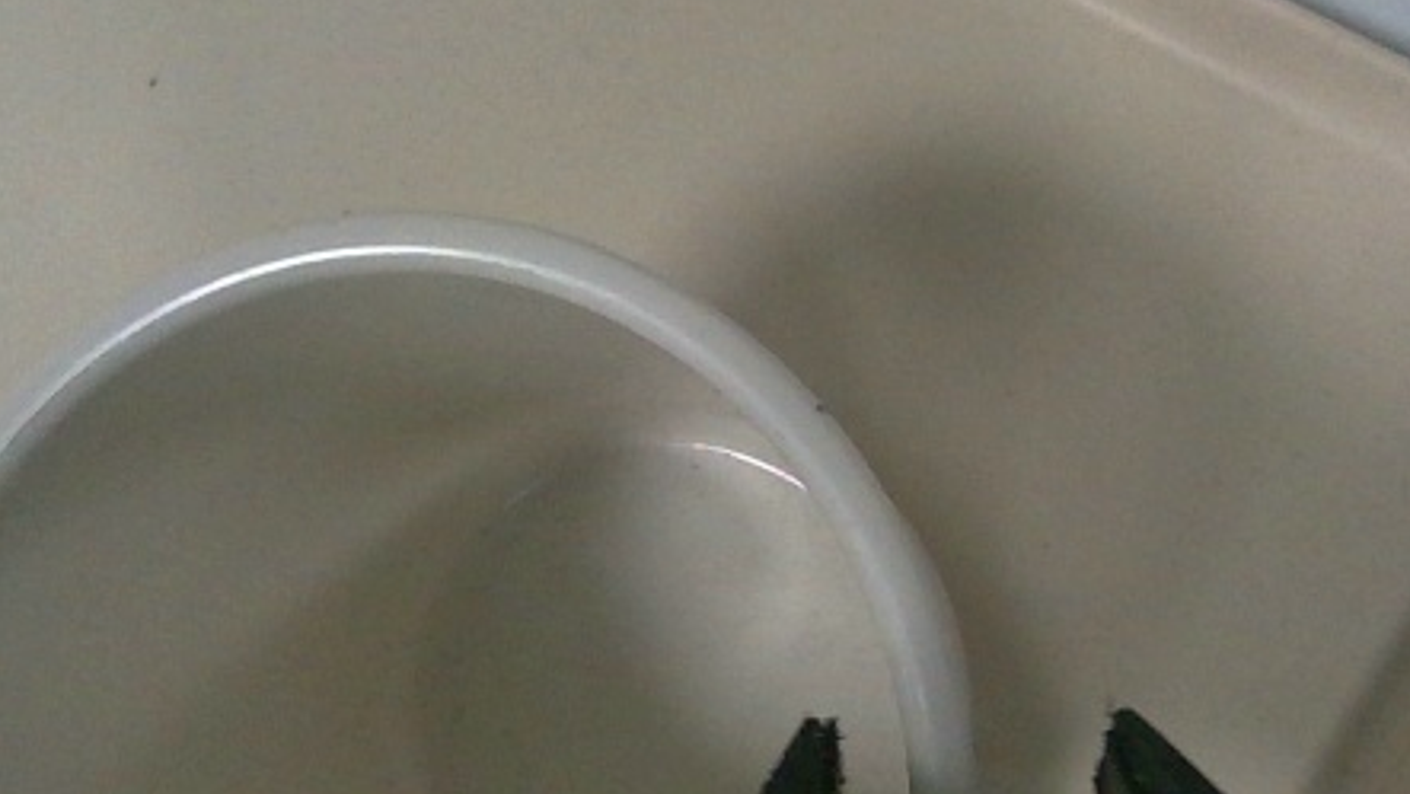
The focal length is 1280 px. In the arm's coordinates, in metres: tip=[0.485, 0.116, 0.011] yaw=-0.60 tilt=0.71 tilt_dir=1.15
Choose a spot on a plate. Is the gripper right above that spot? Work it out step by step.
Plate: at (1162, 221)
Spot straight below the gripper: (912, 740)
Offset right in the picture: about 0.031 m
Offset up in the picture: about 0.070 m
Picture right, in the arm's axes = (cos(yaw), sin(yaw)) = (cos(-0.60), sin(-0.60)) = (0.825, -0.565)
Picture up, in the arm's axes = (-sin(yaw), cos(yaw)) = (0.565, 0.825)
Move = offset right * picture right + offset up * picture up = 0.031 * (0.825, -0.565) + 0.070 * (0.565, 0.825) = (0.065, 0.040) m
Goal = tip + move = (0.485, 0.116) + (0.065, 0.040) = (0.550, 0.156) m
Length of the move = sqrt(0.065^2 + 0.040^2) = 0.076 m
Lined up (within 0.02 m)? 0.076 >= 0.02, so no
